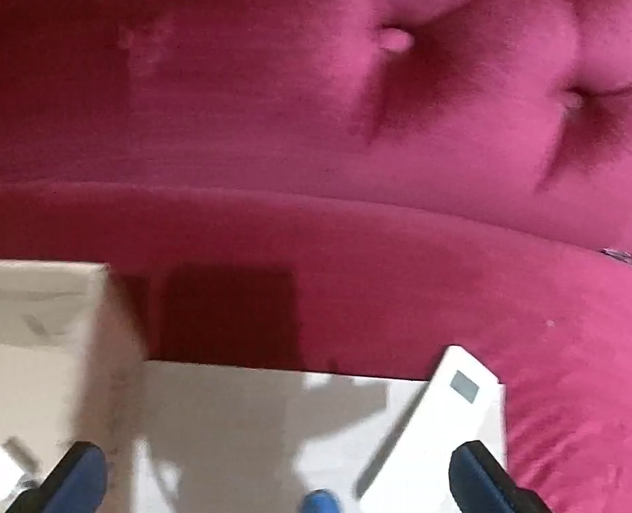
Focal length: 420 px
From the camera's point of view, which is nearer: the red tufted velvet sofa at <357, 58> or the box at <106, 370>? the box
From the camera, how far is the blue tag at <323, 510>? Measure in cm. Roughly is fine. approx. 23 centimeters
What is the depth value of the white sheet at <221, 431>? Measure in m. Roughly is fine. approx. 0.25 meters
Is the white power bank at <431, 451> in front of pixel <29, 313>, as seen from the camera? no
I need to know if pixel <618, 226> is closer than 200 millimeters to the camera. no
